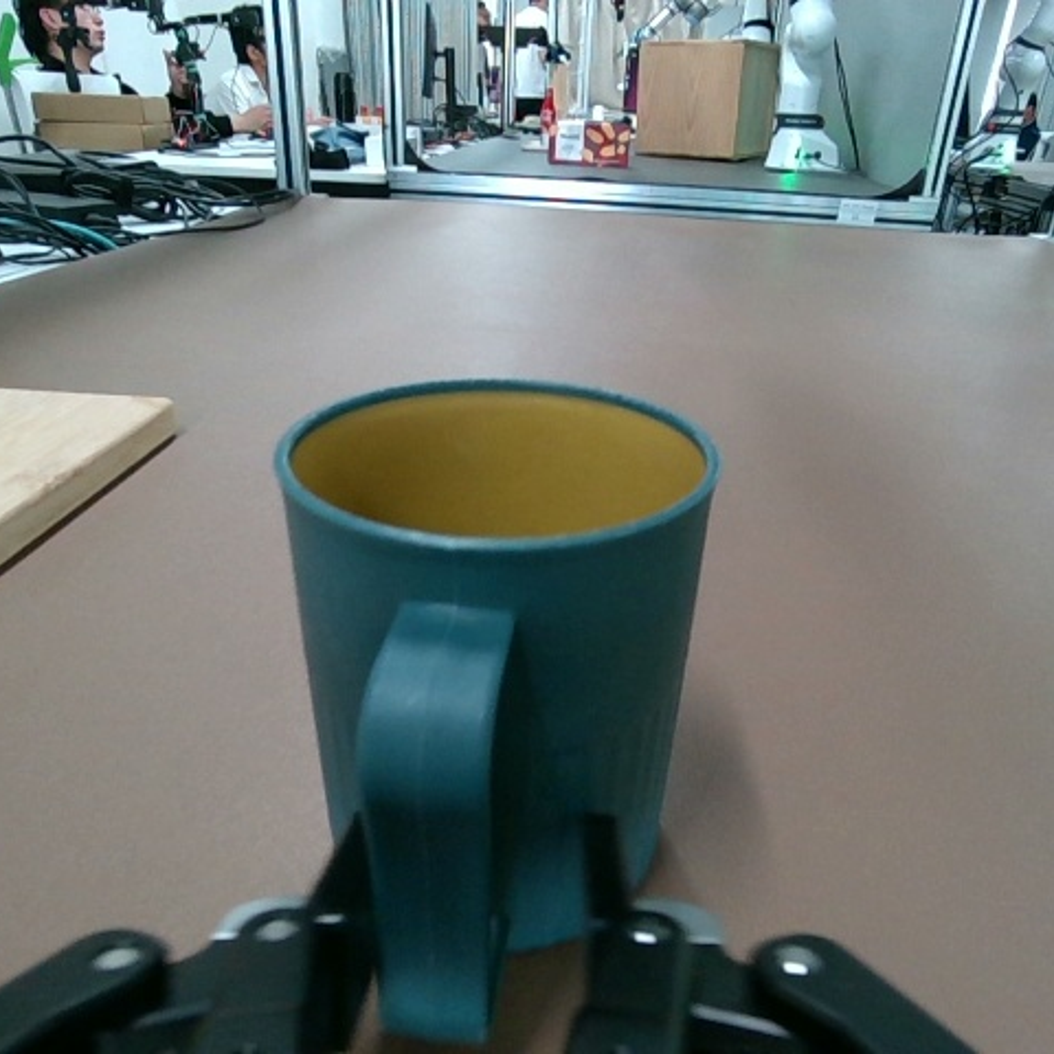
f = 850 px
What's the minimum gripper opening that fits around the teal cup at (435,506)? [centimeters] Digits only.
6.3
Length of the teal cup at (435,506)? [centimeters] Digits only.
10.9
